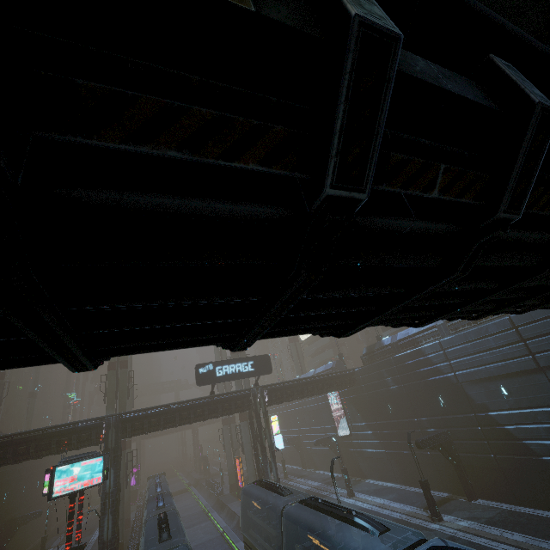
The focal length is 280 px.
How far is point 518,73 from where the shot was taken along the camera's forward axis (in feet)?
5.95

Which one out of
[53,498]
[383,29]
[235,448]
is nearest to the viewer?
[383,29]

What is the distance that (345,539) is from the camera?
12117 millimetres

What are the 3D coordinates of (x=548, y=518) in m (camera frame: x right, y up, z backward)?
(17.11, -15.23, -17.19)

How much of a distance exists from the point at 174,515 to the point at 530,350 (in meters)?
27.4

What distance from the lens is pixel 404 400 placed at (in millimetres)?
28188

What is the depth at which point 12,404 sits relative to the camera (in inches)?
2199

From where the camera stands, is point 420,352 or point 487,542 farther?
point 420,352

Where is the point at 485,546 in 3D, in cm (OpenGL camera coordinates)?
(1225, -1581, -1603)

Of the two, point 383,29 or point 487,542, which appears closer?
point 383,29

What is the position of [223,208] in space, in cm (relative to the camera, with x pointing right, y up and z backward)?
(-23, 30, -122)

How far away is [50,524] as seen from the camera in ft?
146

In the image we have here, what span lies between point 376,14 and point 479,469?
30806 mm

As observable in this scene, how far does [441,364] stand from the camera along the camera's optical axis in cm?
2436

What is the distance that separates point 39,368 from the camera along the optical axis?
2153 inches

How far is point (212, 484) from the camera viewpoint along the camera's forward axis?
44719mm

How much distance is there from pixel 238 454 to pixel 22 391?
5408cm

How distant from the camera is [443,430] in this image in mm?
23984

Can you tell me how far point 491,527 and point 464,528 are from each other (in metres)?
1.60

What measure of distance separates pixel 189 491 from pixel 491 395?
59.0 m

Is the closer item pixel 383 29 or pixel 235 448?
pixel 383 29

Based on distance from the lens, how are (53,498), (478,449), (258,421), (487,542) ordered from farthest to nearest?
(258,421) > (478,449) > (487,542) > (53,498)

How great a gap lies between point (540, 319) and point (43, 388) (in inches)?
3941
